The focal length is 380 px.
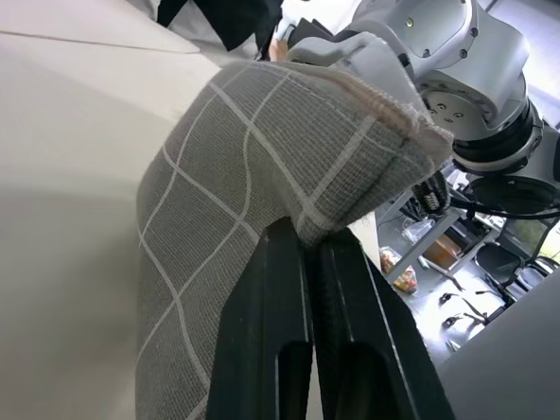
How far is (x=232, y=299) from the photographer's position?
67 mm

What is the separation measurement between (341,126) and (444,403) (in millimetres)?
52

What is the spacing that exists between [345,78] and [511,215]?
288mm

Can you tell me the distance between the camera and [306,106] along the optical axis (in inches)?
3.55

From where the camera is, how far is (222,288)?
10.6cm

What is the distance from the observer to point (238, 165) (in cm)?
11.5

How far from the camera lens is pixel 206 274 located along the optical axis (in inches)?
4.49

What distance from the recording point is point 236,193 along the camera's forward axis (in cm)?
11.5

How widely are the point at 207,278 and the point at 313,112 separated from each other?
0.192 feet

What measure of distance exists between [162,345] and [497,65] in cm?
21.1

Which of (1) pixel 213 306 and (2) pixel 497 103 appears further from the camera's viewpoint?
(2) pixel 497 103

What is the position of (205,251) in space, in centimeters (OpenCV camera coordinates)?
(-2.4, 1.3, 11.9)

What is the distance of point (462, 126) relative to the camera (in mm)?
239

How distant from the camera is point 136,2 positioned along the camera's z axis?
684 millimetres

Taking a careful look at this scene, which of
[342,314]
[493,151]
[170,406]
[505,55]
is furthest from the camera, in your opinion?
[493,151]

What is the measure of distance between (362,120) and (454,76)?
15.3 centimetres

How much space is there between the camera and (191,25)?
843 millimetres

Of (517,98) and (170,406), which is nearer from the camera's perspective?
(170,406)

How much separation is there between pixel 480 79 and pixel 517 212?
0.513ft

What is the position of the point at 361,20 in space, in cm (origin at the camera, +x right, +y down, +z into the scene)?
(4.1, -9.6, 18.8)

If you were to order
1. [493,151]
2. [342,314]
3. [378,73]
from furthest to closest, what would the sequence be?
[493,151], [378,73], [342,314]

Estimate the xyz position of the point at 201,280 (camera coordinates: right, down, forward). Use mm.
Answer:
(-24, 22, 115)
